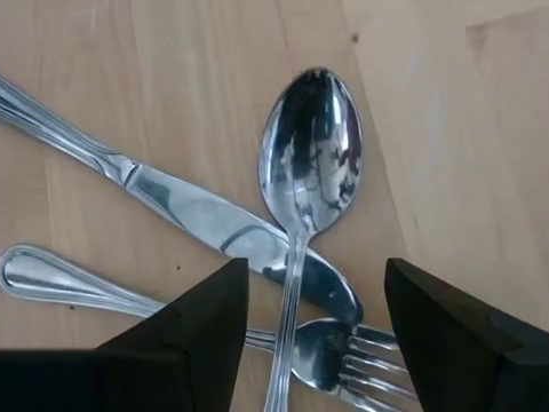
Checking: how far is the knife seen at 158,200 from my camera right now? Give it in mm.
150 millimetres.

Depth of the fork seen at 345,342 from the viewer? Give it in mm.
132 millimetres.

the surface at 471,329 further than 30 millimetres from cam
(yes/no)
Yes.

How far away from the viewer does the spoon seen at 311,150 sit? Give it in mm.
130 millimetres.

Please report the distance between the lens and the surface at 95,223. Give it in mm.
154 millimetres.

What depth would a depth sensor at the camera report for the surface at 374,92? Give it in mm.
150 millimetres.

